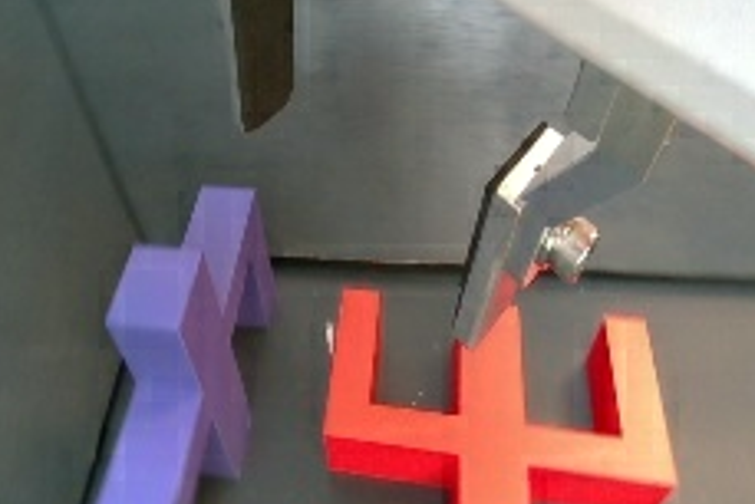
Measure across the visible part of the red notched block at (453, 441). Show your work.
Actual size ~ 15.5 cm
Edge pixels: (324, 428), (672, 463)
Size in the image = sqrt((672 - 324)**2 + (463 - 428)**2) = 350 px
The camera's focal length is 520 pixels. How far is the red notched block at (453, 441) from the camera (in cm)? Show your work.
Depth = focal length * actual size / size in the image = 520 * 15.5 / 350 = 23.0 cm
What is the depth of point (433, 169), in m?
0.310
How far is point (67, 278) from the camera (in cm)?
29.0
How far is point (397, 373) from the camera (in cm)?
29.2
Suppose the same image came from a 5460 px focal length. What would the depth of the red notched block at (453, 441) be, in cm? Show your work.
Depth = focal length * actual size / size in the image = 5460 * 15.5 / 350 = 241.8 cm
